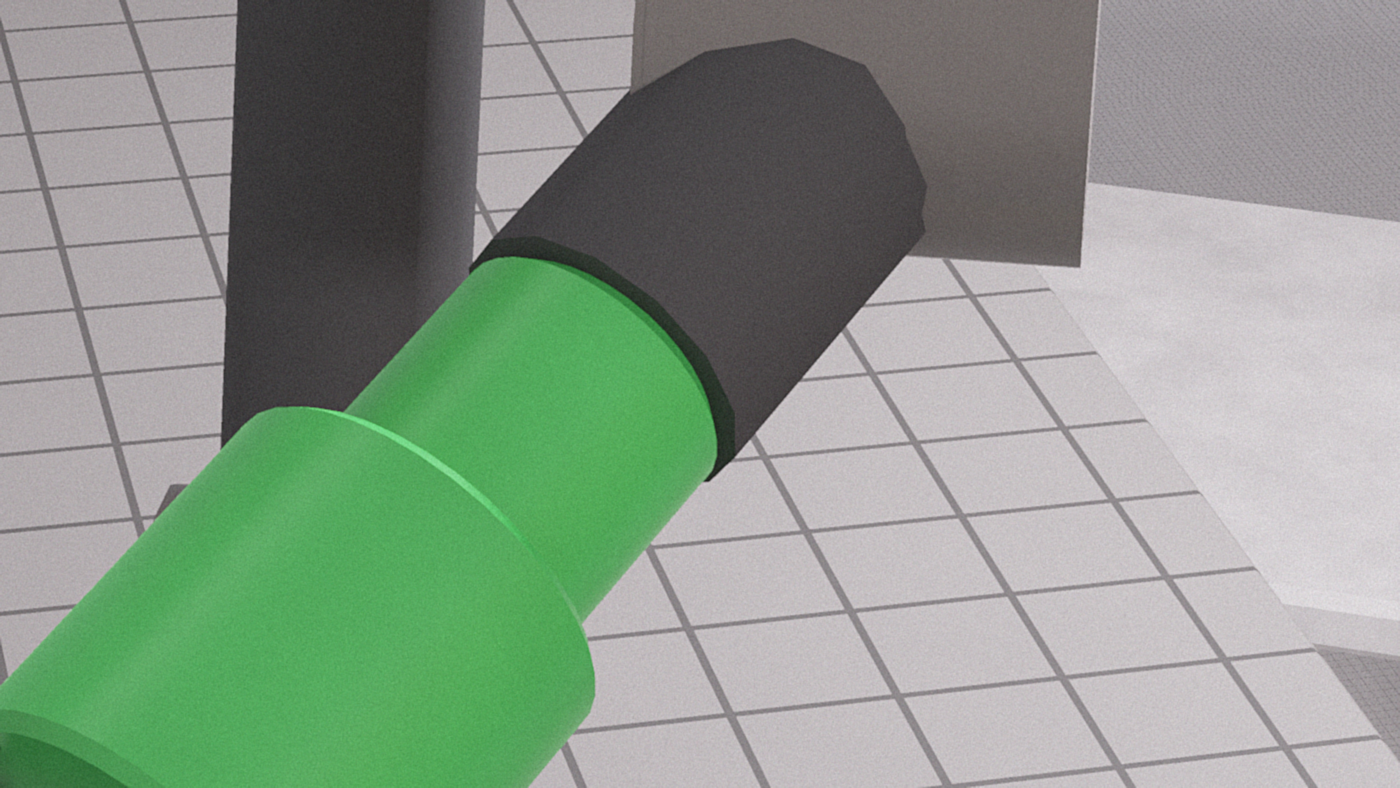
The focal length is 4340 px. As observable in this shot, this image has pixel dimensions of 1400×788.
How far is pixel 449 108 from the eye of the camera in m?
0.81

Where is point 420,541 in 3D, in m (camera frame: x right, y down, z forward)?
(-0.036, 0.019, 0.558)

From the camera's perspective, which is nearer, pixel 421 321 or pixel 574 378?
pixel 574 378

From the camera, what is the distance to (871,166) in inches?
24.12

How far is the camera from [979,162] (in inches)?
24.36

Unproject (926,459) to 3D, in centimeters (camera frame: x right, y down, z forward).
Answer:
(6.5, 1.9, 123.8)

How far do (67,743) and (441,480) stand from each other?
0.196 ft

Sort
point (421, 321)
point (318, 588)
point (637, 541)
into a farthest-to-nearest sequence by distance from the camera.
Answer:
point (421, 321) → point (637, 541) → point (318, 588)

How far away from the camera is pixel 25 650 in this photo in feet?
3.71

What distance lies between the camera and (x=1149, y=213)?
2.30 metres

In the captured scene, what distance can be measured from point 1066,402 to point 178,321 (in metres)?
0.27

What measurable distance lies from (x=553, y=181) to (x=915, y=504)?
61.2 centimetres

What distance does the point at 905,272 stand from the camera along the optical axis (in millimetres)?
1348

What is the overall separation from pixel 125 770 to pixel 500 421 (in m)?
0.07

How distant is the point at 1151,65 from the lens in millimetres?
3677

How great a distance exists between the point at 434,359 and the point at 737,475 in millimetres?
642

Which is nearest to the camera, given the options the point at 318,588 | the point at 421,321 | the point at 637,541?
the point at 318,588

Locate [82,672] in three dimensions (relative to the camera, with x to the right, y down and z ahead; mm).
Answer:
(-78, 35, 547)

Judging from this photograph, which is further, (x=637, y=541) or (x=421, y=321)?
(x=421, y=321)

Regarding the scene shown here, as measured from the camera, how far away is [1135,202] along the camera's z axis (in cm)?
231.5

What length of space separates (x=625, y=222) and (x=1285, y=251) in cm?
169.9

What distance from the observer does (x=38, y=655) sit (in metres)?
0.56
